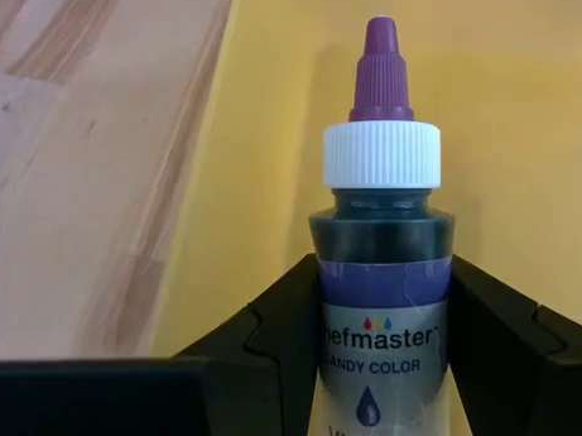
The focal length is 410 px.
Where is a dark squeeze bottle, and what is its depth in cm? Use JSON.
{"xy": [383, 235], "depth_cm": 8.1}
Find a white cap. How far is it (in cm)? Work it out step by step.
Location: (380, 152)
Edge pixels: (323, 154), (439, 154)
Size in the image = 439 - 323 = 116 px
Real size ≈ 2.5 cm
Distance = focal length * real size / size in the image = 410 * 2.5 / 116 = 8.8 cm
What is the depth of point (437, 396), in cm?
8.7
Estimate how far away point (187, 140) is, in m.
0.16
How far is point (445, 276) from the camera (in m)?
0.09
